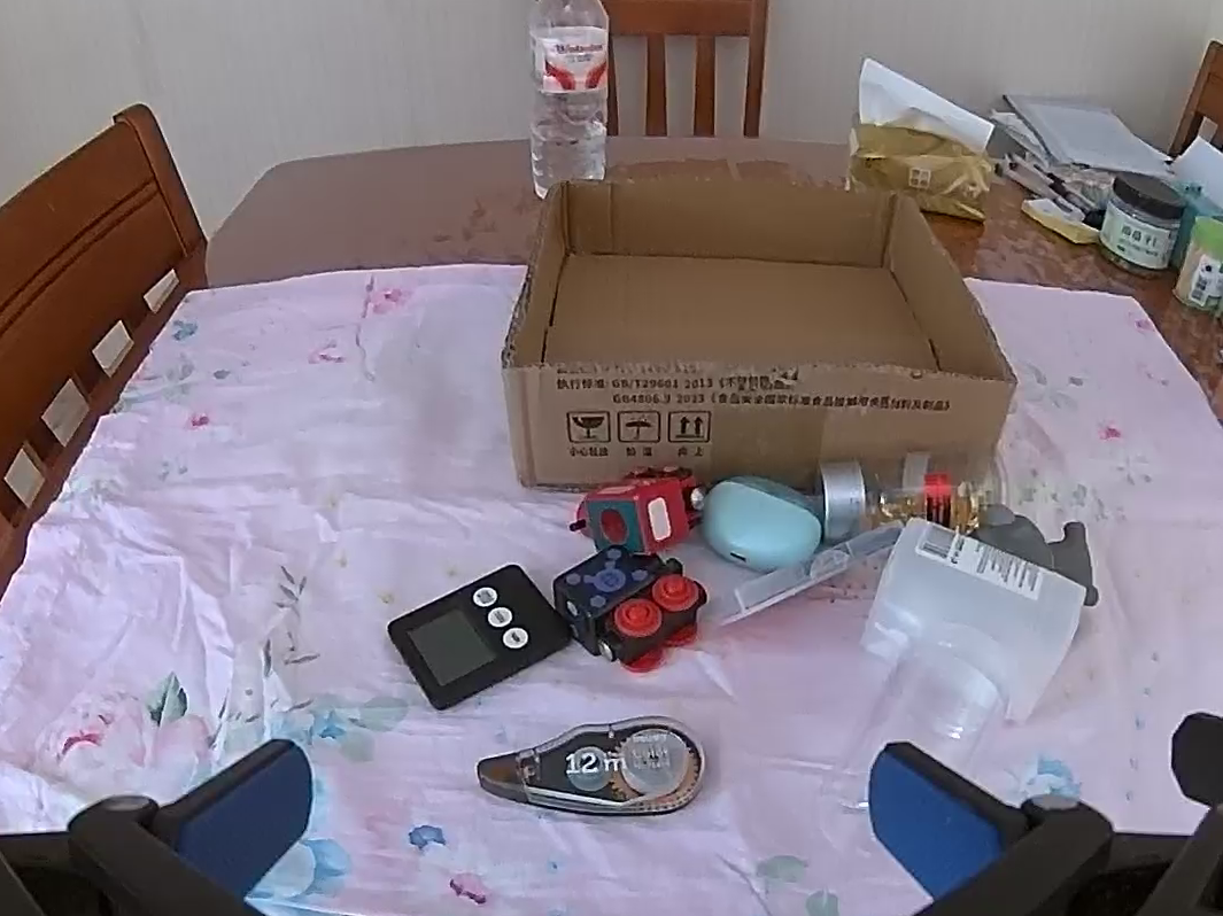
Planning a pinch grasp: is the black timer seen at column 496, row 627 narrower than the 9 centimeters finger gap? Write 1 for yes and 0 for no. 1
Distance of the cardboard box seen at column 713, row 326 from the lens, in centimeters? The camera is 52.5 centimeters from the cardboard box seen at column 713, row 326.
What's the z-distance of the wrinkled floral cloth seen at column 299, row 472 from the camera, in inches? The wrinkled floral cloth seen at column 299, row 472 sits about 17.8 inches away.
